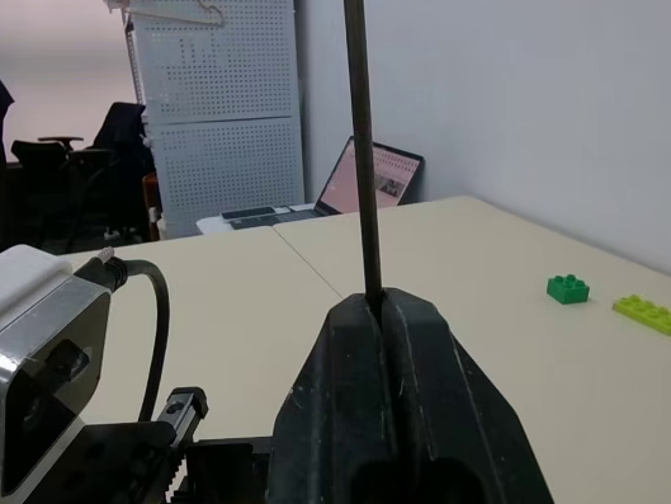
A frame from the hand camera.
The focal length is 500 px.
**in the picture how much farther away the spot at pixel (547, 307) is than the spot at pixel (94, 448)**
~0.394 m

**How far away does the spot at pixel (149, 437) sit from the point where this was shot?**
~0.154 m

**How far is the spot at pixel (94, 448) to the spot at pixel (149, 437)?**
~0.017 m

